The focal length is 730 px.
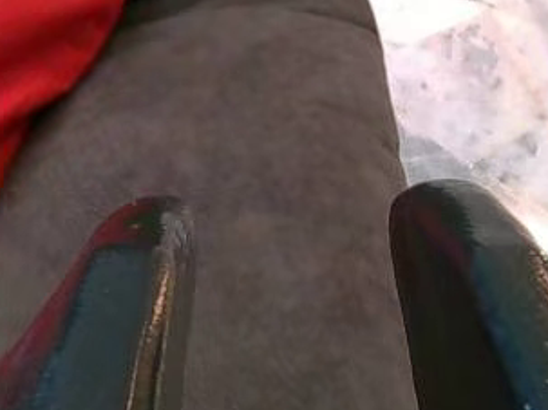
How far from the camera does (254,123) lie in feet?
1.144

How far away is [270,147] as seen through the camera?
33.8cm

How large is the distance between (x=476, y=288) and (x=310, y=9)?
1.306 feet

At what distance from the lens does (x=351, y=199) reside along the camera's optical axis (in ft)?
1.076

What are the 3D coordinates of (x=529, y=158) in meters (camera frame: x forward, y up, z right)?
(1.202, 0.078, 0.415)

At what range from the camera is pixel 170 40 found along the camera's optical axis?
417 mm

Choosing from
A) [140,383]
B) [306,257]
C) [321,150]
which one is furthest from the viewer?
[321,150]

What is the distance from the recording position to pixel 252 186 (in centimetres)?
31.8

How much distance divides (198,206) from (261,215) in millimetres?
27

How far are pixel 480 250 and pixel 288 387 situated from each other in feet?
0.607

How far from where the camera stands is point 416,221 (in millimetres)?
93

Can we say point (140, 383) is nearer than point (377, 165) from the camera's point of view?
Yes

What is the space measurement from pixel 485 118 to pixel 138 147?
1025 mm

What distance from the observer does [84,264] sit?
7.5 cm

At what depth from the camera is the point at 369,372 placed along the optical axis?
264 millimetres

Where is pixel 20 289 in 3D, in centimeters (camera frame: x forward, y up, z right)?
(28.8, -3.4, -10.2)

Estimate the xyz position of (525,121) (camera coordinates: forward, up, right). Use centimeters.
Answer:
(126.3, 14.4, 43.1)

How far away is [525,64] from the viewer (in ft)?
4.545

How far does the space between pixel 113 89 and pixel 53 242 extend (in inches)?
4.47

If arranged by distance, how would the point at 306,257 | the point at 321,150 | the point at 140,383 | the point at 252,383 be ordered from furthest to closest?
1. the point at 321,150
2. the point at 306,257
3. the point at 252,383
4. the point at 140,383

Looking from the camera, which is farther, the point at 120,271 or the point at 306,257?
the point at 306,257

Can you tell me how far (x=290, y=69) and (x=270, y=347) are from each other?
0.177 metres

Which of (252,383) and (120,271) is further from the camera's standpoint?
(252,383)
